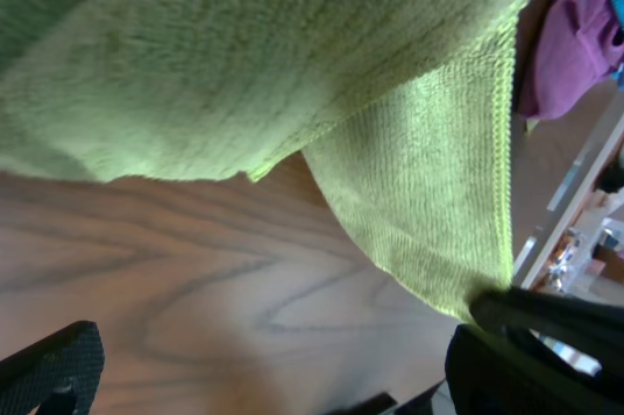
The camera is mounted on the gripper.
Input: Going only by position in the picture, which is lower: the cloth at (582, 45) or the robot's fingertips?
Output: The robot's fingertips.
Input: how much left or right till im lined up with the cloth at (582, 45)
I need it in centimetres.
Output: 29.8 centimeters to the right.
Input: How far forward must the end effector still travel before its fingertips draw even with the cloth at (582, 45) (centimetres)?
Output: 32.0 centimeters.
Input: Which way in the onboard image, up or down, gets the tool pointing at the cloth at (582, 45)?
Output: Up.
